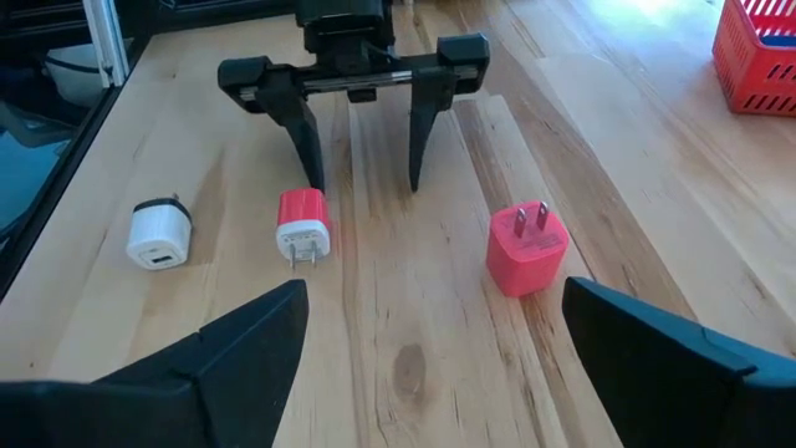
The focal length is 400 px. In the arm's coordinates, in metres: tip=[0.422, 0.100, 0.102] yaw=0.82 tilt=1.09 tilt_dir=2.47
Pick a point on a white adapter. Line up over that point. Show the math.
White adapter: pixel (158, 242)
Going straight down, the gripper lands at: (461, 414)
Error right in the picture ~ -0.171 m
Error up in the picture ~ 0.091 m
Picture right, in the arm's axes = (cos(yaw), sin(yaw)) = (cos(0.82), sin(0.82)) = (0.682, 0.731)
Picture up, in the arm's axes = (-sin(yaw), cos(yaw)) = (-0.731, 0.682)
Move = error right * picture right + error up * picture up = -0.171 * (0.682, 0.731) + 0.091 * (-0.731, 0.682) = (-0.183, -0.063) m
Goal = tip + move = (0.422, 0.100) + (-0.183, -0.063) = (0.239, 0.037) m
Distance to move = sqrt((-0.183)**2 + (-0.063)**2) = 0.194 m
Lined up already (within 0.02 m)? 0.194 >= 0.02, so no
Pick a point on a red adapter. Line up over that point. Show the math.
Red adapter: pixel (526, 249)
Going straight down, the gripper lands at: (461, 414)
Error right in the picture ~ 0.039 m
Error up in the picture ~ 0.065 m
Picture right, in the arm's axes = (cos(yaw), sin(yaw)) = (cos(0.82), sin(0.82)) = (0.682, 0.731)
Picture up, in the arm's axes = (-sin(yaw), cos(yaw)) = (-0.731, 0.682)
Move = error right * picture right + error up * picture up = 0.039 * (0.682, 0.731) + 0.065 * (-0.731, 0.682) = (-0.021, 0.073) m
Goal = tip + move = (0.422, 0.100) + (-0.021, 0.073) = (0.401, 0.173) m
Distance to move = sqrt((-0.021)**2 + 0.073**2) = 0.076 m
Lined up already (within 0.02 m)? 0.076 >= 0.02, so no
